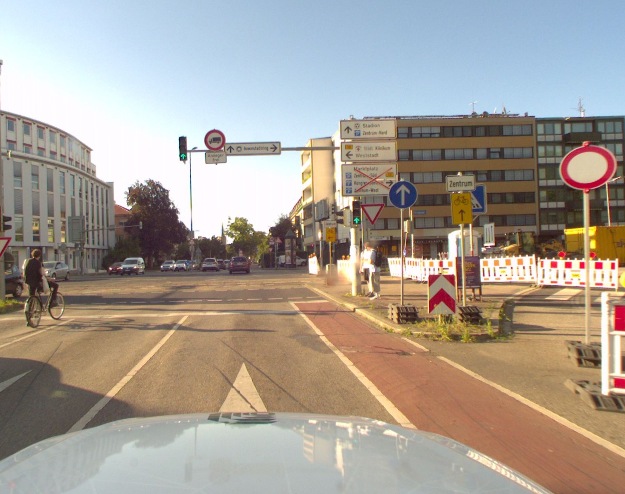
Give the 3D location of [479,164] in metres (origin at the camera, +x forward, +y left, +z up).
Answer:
(56.52, -19.96, 10.07)

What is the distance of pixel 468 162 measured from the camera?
56.3 meters

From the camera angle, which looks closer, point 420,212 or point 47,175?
point 420,212

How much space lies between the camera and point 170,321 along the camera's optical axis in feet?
30.0

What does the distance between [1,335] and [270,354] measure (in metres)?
5.86

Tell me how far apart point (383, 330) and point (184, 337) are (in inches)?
157

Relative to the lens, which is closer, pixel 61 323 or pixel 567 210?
pixel 61 323

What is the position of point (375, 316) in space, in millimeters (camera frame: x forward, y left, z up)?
(9808, -1333, -1566)

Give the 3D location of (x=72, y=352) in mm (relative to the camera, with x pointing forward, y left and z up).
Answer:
(6144, 3959, -1715)

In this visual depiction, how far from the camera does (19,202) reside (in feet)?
158

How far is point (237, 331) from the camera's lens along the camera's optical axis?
8150 mm

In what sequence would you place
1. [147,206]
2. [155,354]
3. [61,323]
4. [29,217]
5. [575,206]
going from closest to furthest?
[155,354] → [61,323] → [29,217] → [575,206] → [147,206]

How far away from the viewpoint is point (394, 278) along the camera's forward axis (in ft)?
74.6

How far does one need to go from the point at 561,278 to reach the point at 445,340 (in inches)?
588

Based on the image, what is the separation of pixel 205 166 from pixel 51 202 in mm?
50792

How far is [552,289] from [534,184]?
46672 millimetres

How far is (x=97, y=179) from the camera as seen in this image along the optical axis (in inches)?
2585

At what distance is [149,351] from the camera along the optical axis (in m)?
6.35

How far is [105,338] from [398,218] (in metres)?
49.2

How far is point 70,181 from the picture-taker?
56935mm

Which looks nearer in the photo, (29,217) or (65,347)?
(65,347)

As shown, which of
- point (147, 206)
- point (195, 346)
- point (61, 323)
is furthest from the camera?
point (147, 206)

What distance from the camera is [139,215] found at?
72.9 metres
